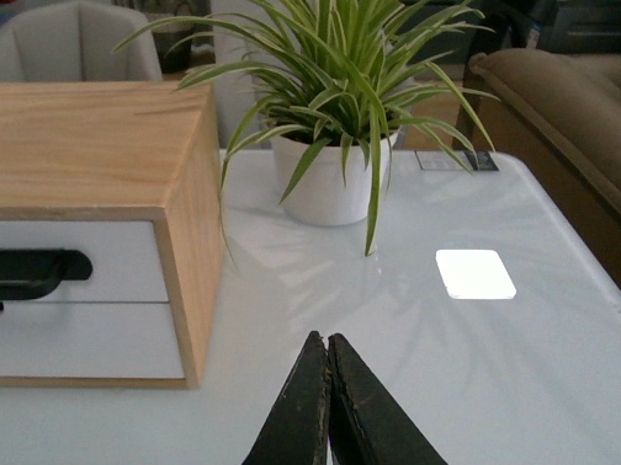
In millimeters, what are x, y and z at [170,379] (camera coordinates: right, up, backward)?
(-132, -139, -453)

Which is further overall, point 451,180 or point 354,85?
point 451,180

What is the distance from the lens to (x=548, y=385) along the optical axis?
0.495 meters

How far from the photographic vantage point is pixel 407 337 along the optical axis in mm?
541

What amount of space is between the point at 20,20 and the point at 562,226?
119.6 cm

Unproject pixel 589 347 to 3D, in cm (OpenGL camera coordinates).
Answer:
(30.1, -12.5, -53.9)

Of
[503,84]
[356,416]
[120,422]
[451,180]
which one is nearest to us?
[356,416]

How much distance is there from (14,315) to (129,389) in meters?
0.130

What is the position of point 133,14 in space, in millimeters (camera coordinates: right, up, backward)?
(-410, 507, -1119)

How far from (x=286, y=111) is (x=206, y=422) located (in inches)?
14.35

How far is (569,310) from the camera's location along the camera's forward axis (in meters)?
0.588

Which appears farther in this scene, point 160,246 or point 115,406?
point 115,406

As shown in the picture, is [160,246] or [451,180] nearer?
[160,246]

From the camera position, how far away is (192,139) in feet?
1.434

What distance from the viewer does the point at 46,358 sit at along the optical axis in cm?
42.9

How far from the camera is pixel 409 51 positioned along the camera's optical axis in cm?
61.8

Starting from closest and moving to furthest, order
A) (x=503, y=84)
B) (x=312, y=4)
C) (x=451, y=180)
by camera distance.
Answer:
1. (x=312, y=4)
2. (x=451, y=180)
3. (x=503, y=84)

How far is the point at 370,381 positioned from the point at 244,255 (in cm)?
57.7

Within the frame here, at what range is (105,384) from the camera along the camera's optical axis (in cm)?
45.5

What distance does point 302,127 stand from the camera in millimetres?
595

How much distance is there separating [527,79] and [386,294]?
1188mm

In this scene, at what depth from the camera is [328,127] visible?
0.595m
